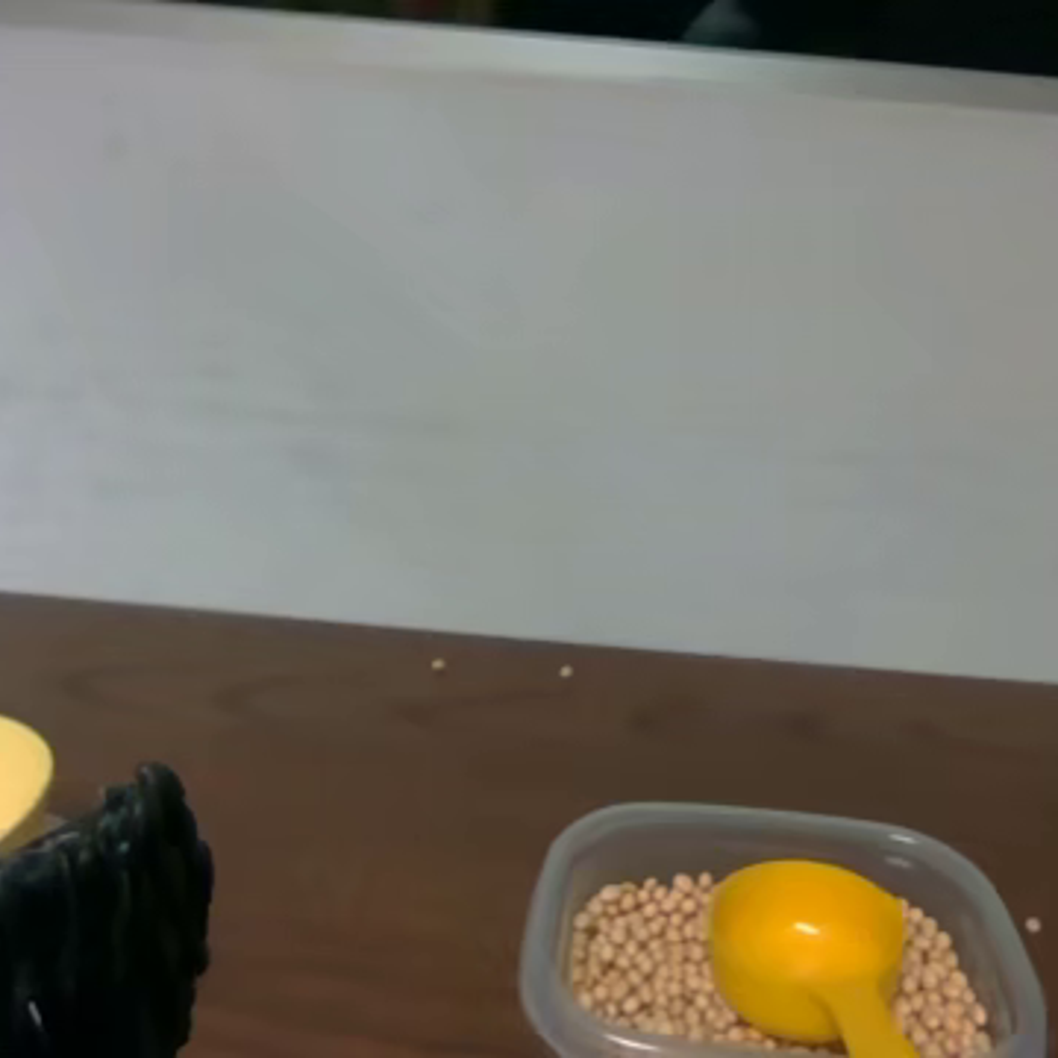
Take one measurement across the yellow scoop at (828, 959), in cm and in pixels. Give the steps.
True size ~ 5.9 cm
Endpoints: (712, 959), (900, 959)
Size in the image = 900 - 712 = 188 px
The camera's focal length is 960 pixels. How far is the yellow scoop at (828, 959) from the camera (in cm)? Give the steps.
Distance = focal length * true size / size in the image = 960 * 5.9 / 188 = 30.1 cm
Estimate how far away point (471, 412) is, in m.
0.598
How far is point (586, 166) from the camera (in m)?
0.555
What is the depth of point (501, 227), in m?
0.565
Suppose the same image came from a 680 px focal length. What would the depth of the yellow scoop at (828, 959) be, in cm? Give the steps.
Distance = focal length * true size / size in the image = 680 * 5.9 / 188 = 21.3 cm
